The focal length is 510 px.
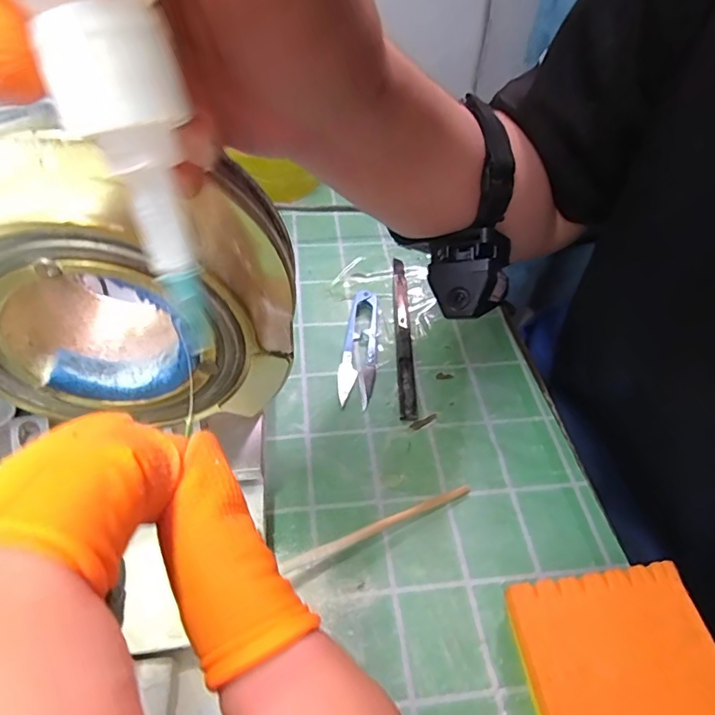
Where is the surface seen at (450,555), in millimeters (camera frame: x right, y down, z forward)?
(50, 105, 271)

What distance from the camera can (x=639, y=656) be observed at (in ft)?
0.694

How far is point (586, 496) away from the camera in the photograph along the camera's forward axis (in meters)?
0.295

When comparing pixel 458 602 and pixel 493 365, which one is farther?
pixel 493 365

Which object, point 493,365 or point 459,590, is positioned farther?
point 493,365

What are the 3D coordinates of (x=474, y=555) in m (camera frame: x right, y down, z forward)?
(0.062, 0.105, 0.271)

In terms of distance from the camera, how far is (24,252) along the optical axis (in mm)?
136

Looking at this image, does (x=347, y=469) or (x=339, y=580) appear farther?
(x=347, y=469)

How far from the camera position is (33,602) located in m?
0.065

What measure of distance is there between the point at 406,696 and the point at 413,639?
2.3 cm

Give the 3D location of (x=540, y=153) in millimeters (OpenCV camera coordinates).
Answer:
(107, -120, 299)

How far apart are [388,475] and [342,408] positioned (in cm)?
5.6

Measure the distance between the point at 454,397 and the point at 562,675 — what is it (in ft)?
0.552

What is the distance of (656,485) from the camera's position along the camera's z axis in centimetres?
28.6

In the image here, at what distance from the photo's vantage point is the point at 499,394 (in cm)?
34.1

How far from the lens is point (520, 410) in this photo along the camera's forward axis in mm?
334

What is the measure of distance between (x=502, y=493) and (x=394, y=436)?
0.072 meters

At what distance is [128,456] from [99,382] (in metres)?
0.106

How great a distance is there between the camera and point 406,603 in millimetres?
253

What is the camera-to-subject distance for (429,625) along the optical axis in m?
0.246

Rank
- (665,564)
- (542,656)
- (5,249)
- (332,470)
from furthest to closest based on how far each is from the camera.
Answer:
(332,470)
(665,564)
(542,656)
(5,249)

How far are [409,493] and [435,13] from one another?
533 mm

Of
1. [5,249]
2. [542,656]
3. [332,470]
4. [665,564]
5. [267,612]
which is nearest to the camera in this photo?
[267,612]
